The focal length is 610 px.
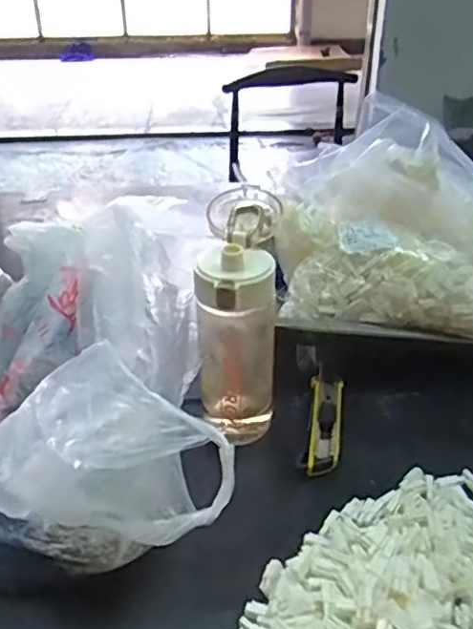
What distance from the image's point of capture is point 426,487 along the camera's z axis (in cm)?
52.2

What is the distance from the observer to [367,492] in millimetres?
525

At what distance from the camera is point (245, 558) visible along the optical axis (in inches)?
18.66

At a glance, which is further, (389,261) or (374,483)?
(389,261)

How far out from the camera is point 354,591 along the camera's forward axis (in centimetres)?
43.1

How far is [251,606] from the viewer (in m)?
0.435

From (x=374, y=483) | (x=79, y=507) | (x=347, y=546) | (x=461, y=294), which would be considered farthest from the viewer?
(x=461, y=294)

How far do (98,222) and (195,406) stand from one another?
20.9 centimetres

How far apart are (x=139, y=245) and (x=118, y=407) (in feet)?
0.873

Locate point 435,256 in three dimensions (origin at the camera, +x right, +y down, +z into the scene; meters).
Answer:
(0.196, -0.058, 0.595)

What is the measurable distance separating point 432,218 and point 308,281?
0.485ft

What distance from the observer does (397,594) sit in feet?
1.377

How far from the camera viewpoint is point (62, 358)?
0.574 metres

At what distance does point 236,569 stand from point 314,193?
39.0 centimetres

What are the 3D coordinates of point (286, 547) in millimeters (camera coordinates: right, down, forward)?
(39, 180, 477)

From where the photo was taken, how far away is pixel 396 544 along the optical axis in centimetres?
45.9

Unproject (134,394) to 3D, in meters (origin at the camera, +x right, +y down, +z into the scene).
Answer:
(-0.073, 0.057, 0.435)

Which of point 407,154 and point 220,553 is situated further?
point 407,154

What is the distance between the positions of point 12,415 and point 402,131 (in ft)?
1.560

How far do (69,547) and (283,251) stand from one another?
376 mm

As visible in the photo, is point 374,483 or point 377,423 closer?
point 374,483

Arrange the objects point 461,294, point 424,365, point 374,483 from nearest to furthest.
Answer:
1. point 374,483
2. point 461,294
3. point 424,365

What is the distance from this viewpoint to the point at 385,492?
52.5 cm
